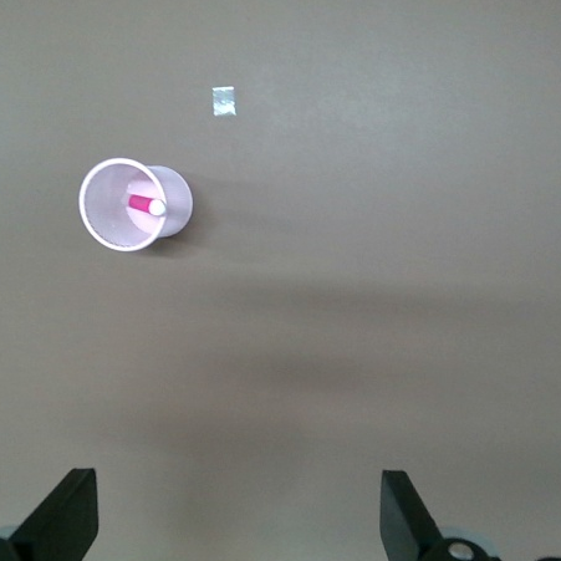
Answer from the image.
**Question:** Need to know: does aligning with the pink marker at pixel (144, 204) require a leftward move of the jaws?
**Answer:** yes

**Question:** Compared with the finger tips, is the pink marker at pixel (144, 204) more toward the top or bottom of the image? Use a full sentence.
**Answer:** The pink marker at pixel (144, 204) is nearer the top of the image than the finger tips.

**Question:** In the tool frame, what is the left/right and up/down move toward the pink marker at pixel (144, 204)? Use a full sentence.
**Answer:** The gripper should go 0.134 m to the left and 0.135 m up.

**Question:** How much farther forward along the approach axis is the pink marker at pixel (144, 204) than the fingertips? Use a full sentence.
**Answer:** The axial distance from the jaws to the pink marker at pixel (144, 204) is 0.396 m.

